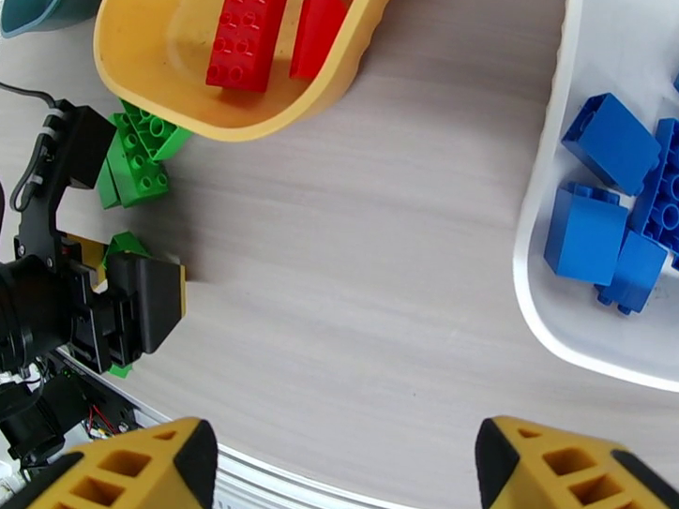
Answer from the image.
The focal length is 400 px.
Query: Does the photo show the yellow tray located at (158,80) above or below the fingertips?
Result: above
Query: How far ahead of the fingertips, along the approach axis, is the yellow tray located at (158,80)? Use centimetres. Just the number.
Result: 16.4
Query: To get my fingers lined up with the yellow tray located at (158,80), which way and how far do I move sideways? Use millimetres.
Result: left: 118
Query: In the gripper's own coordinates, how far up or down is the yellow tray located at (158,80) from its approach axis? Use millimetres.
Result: up: 83
